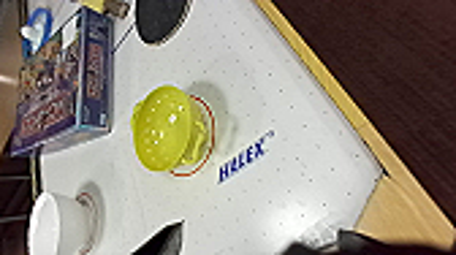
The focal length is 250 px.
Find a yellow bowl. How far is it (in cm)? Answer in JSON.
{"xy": [169, 131], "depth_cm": 37.3}
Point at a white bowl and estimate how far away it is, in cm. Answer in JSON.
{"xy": [58, 229], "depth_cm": 43.8}
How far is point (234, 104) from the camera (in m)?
0.32
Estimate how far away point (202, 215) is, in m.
0.33
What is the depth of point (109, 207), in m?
0.48
